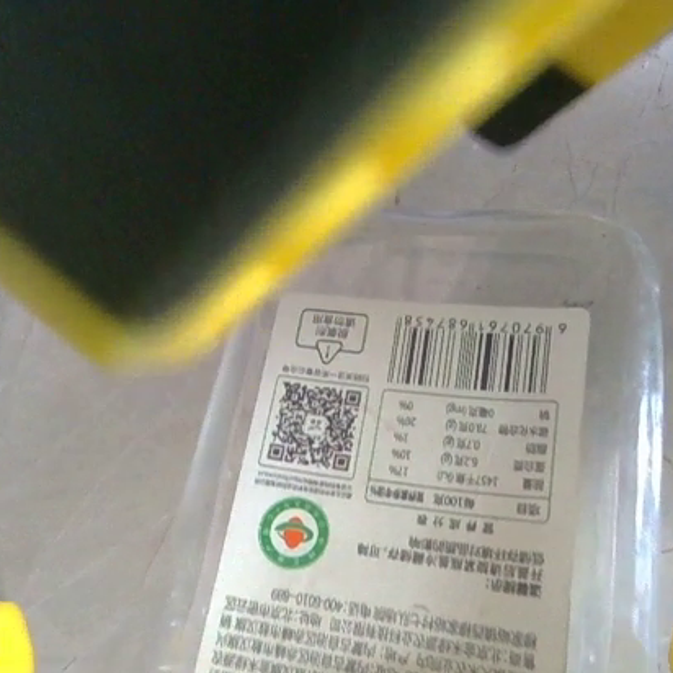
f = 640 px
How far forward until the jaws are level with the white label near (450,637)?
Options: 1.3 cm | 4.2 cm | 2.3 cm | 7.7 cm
4.2 cm
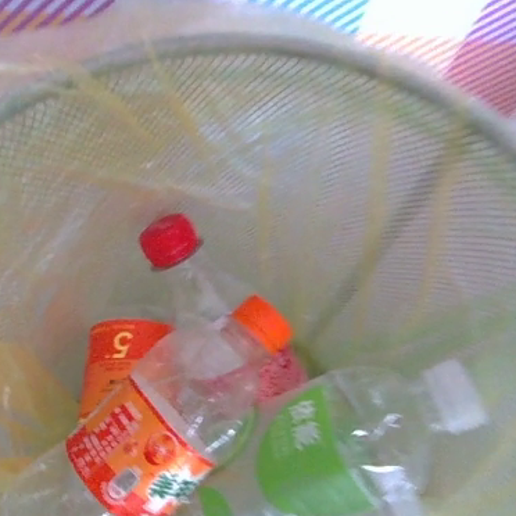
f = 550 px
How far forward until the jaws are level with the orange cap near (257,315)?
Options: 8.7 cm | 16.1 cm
16.1 cm
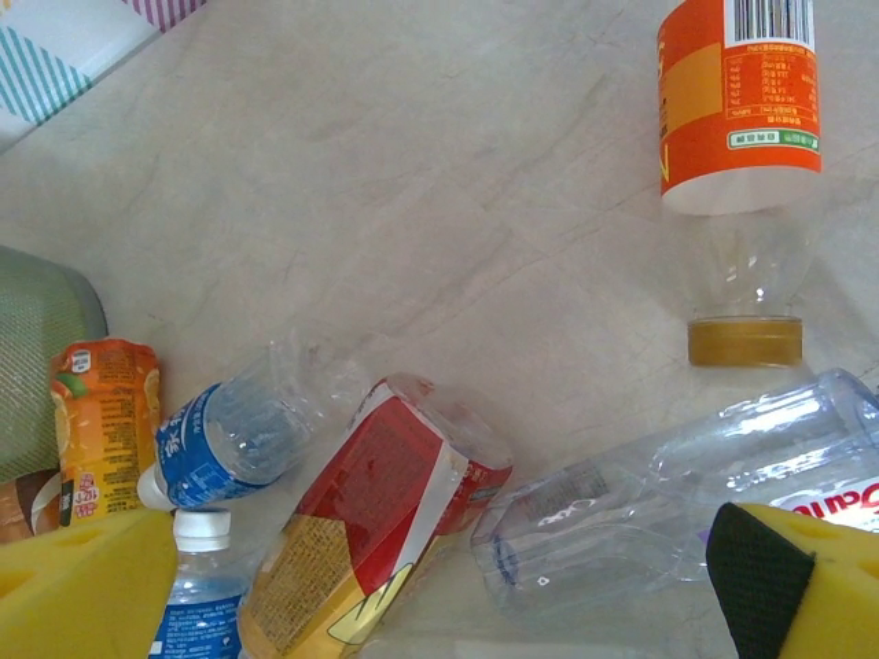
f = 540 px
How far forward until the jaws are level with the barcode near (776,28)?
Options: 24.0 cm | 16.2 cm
16.2 cm
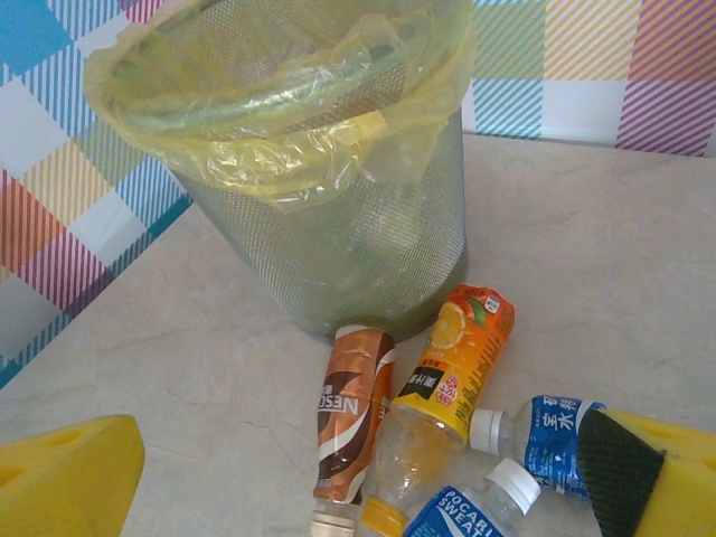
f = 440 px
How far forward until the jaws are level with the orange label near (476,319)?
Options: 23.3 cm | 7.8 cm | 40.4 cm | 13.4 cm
23.3 cm
